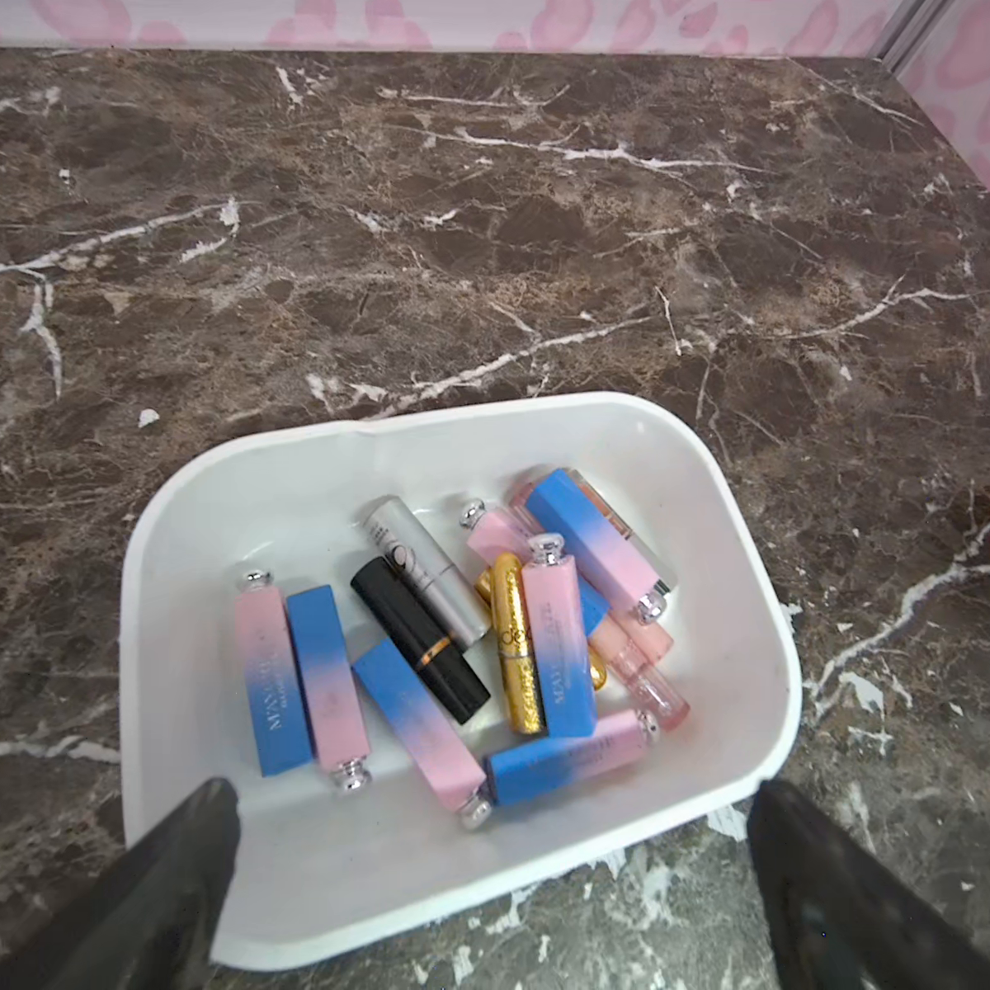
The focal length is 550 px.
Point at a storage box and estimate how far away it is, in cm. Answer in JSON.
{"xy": [366, 864], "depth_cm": 21.7}
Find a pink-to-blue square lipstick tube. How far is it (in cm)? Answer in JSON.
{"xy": [261, 613], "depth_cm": 23.7}
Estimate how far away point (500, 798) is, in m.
0.227
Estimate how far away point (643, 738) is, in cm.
24.6
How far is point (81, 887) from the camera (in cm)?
20.6
